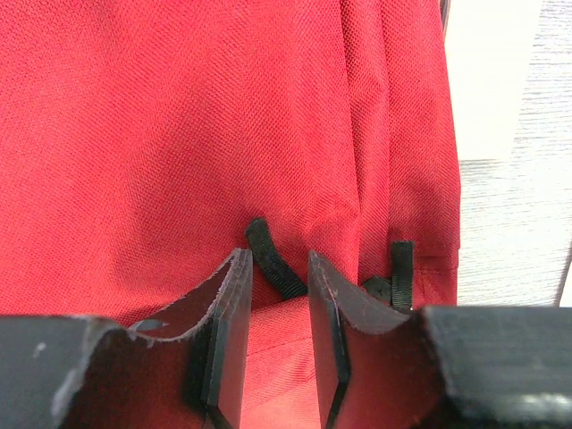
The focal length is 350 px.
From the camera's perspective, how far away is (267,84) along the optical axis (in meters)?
0.132

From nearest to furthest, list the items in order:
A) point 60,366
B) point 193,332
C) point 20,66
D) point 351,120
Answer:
1. point 60,366
2. point 193,332
3. point 20,66
4. point 351,120

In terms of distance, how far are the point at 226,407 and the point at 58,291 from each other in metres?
0.092

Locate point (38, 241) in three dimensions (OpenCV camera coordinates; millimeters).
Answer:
(-92, 9, 129)

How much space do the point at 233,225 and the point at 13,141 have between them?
82mm

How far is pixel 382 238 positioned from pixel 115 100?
0.418ft

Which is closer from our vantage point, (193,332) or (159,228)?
(193,332)

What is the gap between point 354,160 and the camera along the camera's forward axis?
149 millimetres

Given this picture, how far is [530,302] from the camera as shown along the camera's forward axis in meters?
0.318

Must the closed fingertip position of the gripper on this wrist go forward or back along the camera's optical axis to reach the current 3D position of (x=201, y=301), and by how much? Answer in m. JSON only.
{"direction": "back", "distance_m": 0.061}

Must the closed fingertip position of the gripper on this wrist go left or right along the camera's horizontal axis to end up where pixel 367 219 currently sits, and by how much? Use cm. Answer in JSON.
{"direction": "right", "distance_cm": 4.1}

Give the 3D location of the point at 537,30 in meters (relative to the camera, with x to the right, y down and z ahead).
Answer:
(0.172, -0.127, 0.238)

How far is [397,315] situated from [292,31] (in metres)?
0.105

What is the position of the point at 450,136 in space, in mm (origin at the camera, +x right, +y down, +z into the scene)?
(76, -37, 162)

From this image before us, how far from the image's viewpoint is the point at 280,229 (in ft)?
0.494

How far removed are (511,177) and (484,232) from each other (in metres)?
0.047

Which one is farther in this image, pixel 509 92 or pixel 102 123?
pixel 509 92

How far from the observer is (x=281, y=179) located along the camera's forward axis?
0.471 feet

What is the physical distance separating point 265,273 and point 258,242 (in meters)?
0.015

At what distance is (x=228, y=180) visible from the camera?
14.0 centimetres

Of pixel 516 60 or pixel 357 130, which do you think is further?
pixel 516 60

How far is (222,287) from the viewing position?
3.91 inches

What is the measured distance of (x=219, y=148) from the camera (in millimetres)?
135

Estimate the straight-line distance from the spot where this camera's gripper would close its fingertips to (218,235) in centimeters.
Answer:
2.7

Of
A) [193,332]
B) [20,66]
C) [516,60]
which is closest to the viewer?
[193,332]

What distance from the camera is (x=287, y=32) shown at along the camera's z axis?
0.128 metres

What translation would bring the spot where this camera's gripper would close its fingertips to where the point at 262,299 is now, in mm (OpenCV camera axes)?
(-8, 19, 7)
